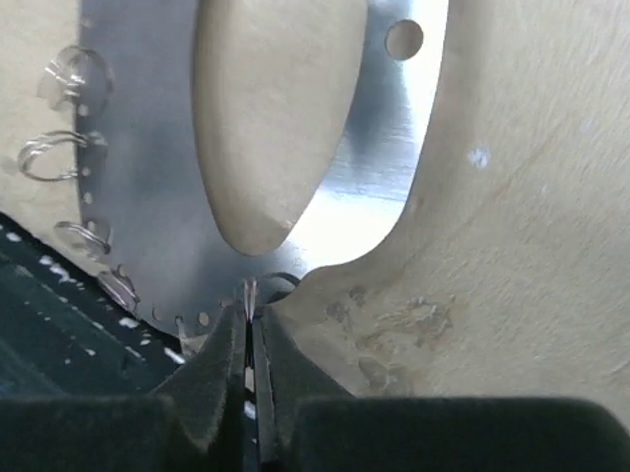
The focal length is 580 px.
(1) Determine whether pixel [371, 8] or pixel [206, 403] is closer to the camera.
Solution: I'd say pixel [206, 403].
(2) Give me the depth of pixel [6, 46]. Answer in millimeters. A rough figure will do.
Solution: Depth: 195 millimetres.
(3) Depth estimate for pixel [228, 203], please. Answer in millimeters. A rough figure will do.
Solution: It's roughly 176 millimetres from the lens.
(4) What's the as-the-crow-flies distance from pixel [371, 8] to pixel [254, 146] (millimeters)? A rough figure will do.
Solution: Approximately 50 millimetres.
